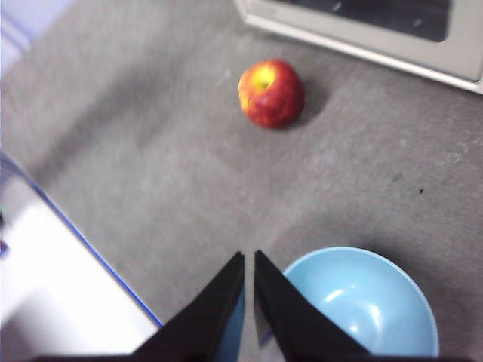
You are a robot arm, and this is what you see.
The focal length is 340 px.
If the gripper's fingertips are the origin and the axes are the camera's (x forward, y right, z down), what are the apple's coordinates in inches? 9.1, 0.9, -4.9
